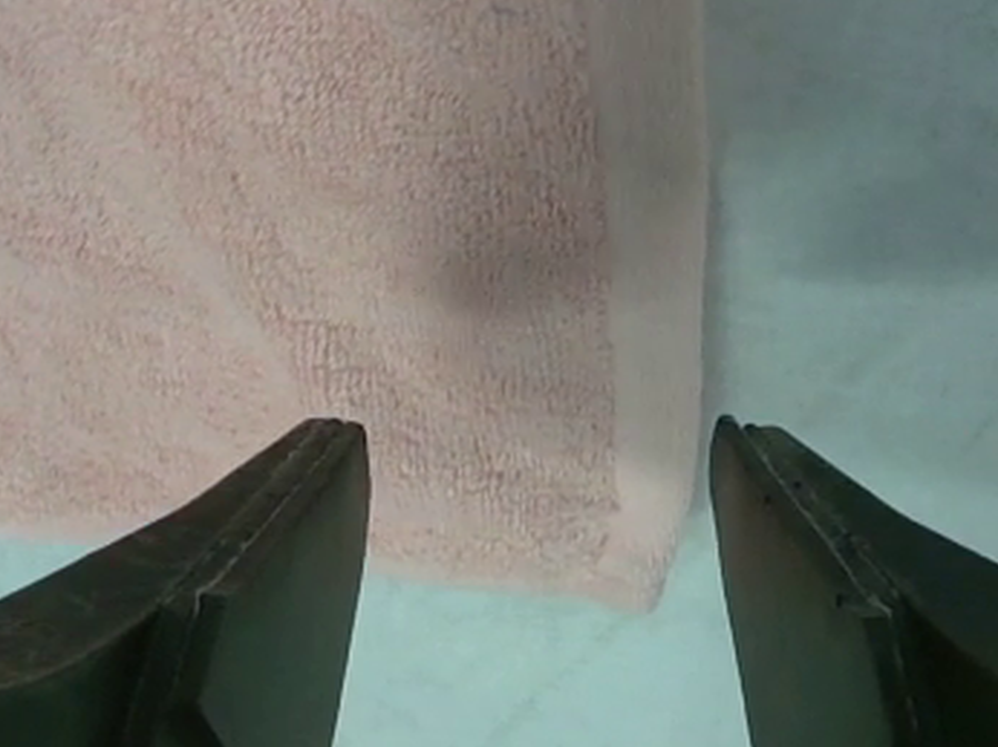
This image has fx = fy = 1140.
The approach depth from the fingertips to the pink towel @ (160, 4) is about 4 cm.
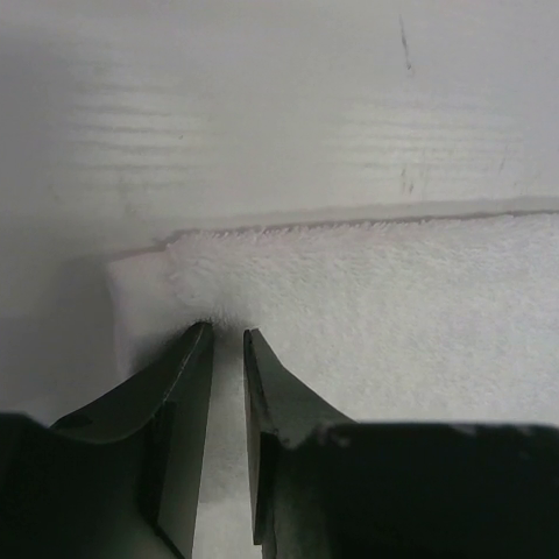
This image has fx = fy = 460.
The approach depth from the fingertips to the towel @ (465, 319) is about 4 cm.
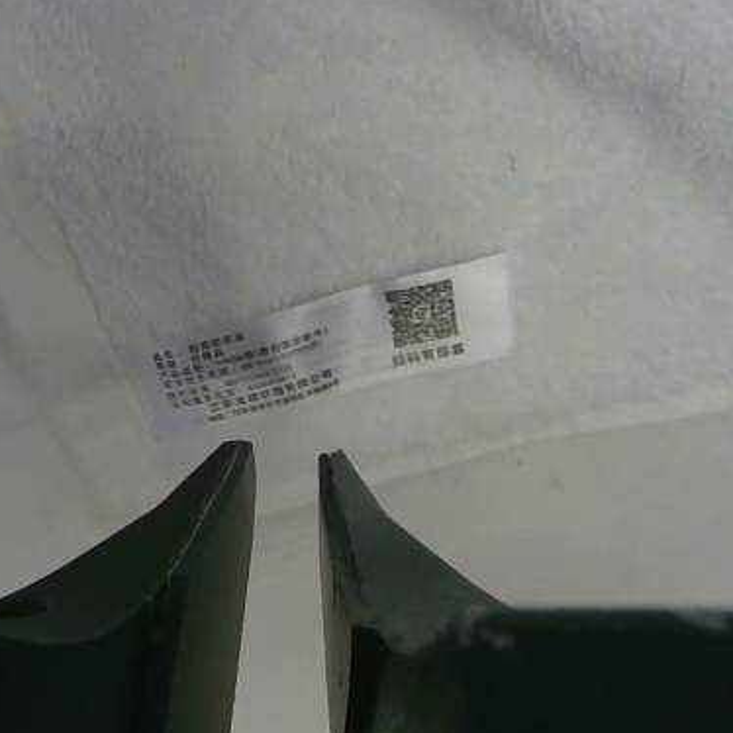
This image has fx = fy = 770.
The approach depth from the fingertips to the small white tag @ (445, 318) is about 5 cm.
